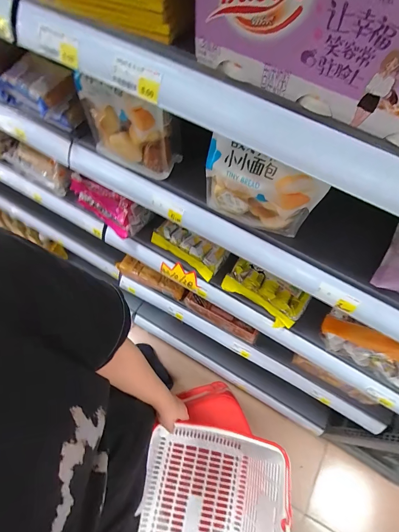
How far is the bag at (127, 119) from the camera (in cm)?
44.0
